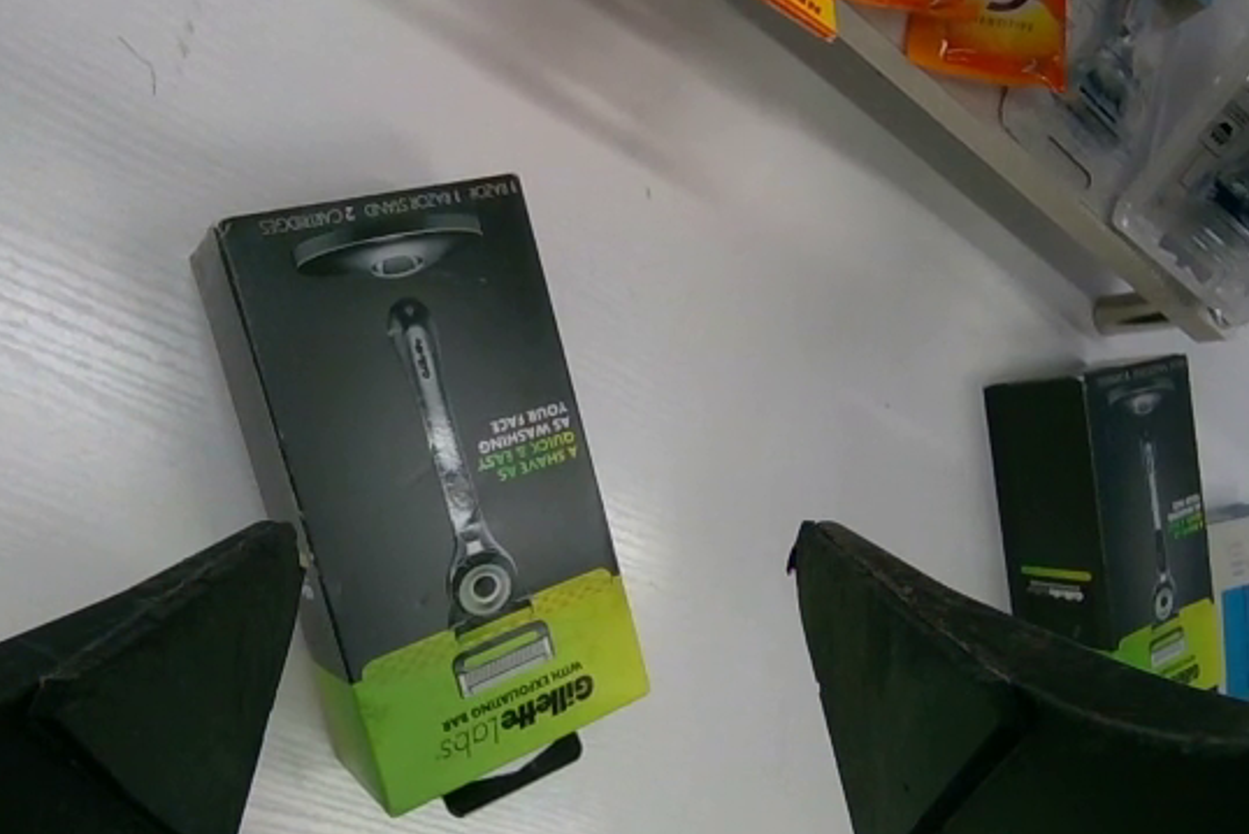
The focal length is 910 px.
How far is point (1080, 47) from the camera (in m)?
0.401
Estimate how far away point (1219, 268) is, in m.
0.445
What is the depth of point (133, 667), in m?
0.096
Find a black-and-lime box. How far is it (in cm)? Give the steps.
Location: (386, 335)
Edge pixels: (351, 200), (497, 767)
Size in pixels = sqrt((497 - 351)**2 + (767 - 200)**2) = 585 px
Physical size ~ 17.7 cm
Depth = focal length * physical size / size in pixels = 910 * 17.7 / 585 = 27.5 cm
